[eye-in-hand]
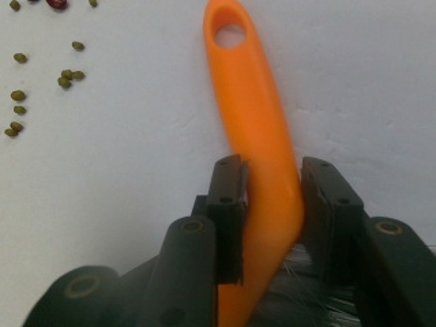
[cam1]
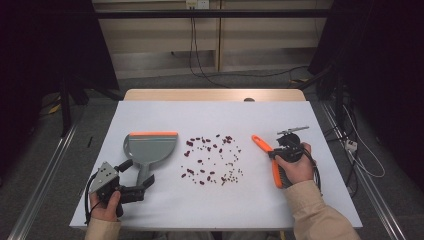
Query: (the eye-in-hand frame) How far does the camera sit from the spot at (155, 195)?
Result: It's 4.8 inches away.
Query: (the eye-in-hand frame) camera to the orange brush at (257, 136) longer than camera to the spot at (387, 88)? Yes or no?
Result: no
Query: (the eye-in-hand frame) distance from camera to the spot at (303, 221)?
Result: That's 3.4 inches.
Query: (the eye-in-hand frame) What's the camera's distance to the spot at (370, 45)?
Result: 4.9 inches.
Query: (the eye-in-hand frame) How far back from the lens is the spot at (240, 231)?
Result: Somewhere near 2.9 inches.
